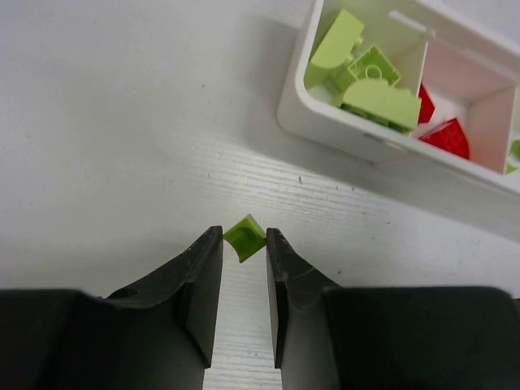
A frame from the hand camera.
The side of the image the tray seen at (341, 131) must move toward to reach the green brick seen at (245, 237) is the left.
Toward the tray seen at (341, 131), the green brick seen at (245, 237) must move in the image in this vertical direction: up.
